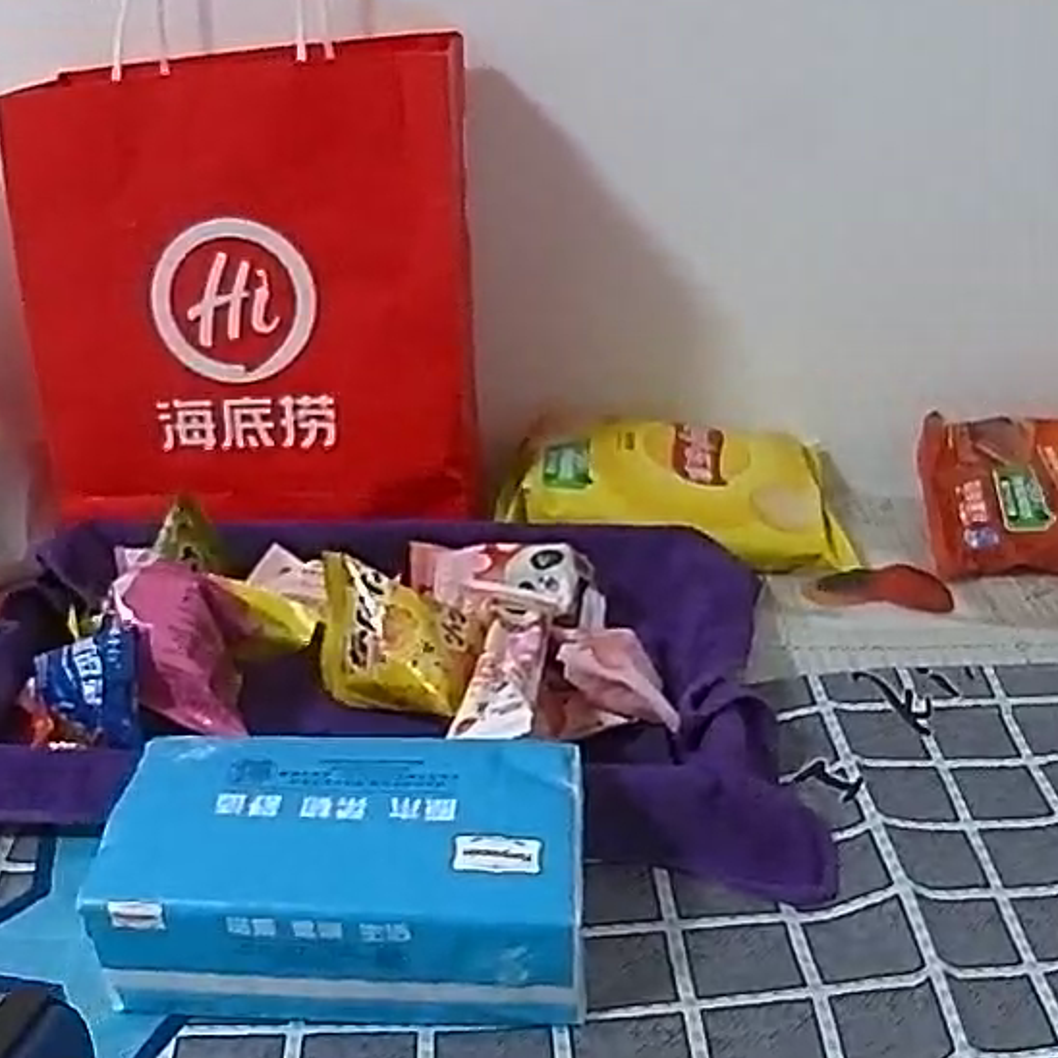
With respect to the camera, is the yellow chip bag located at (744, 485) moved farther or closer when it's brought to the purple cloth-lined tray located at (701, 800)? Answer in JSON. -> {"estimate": "closer"}
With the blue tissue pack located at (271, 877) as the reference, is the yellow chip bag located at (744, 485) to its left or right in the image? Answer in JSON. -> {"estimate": "right"}
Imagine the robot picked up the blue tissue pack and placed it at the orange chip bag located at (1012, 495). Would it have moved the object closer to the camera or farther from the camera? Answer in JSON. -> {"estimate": "farther"}
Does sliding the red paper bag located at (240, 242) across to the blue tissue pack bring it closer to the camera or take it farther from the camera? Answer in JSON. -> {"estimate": "closer"}
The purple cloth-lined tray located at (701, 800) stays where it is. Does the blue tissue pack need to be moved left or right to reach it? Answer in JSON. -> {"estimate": "right"}
